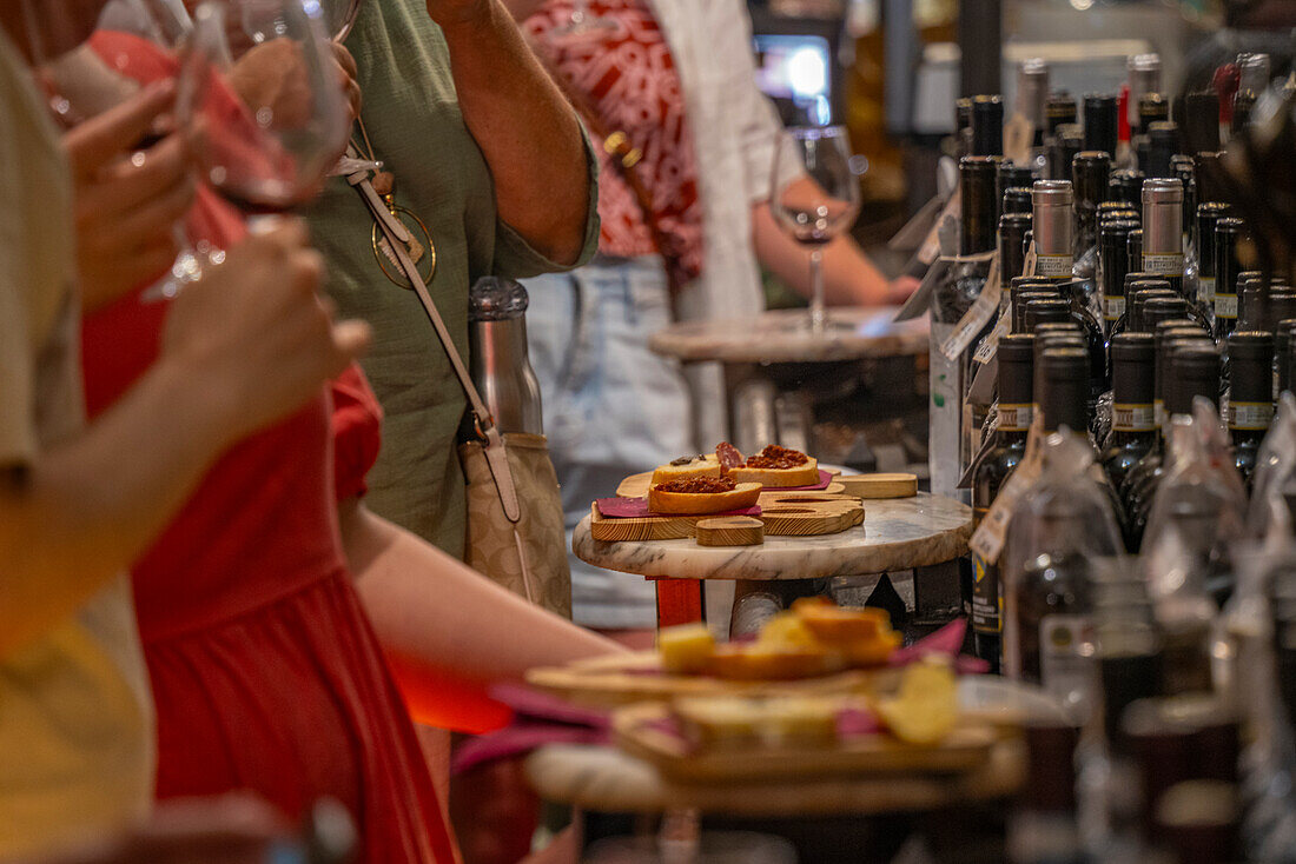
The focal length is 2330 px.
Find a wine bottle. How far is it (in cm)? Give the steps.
Pixel: (993, 484)
Opposite edges: (980, 657), (1019, 336)
Span in pixels = sqrt((1019 - 980)^2 + (657 - 336)^2) = 323 px
True span: about 29.7 cm
Depth = focal length * true span / span in pixels = 2330 * 29.7 / 323 = 214.2 cm
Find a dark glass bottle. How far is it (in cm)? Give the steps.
Pixel: (1053, 569)
Opposite edges: (1046, 688), (1070, 349)
Span in pixels = sqrt((1070 - 1046)^2 + (688 - 349)^2) = 340 px
True span: about 27.0 cm
Depth = focal length * true span / span in pixels = 2330 * 27.0 / 340 = 185.0 cm
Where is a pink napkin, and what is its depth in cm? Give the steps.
Pixel: (643, 511)
Opposite edges: (595, 503), (760, 513)
Span in pixels = sqrt((760 - 595)^2 + (513 - 503)^2) = 165 px
True span: about 17.3 cm
Depth = focal length * true span / span in pixels = 2330 * 17.3 / 165 = 244.3 cm
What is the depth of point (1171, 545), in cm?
176.8
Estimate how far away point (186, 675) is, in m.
1.84
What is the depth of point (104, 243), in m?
1.70
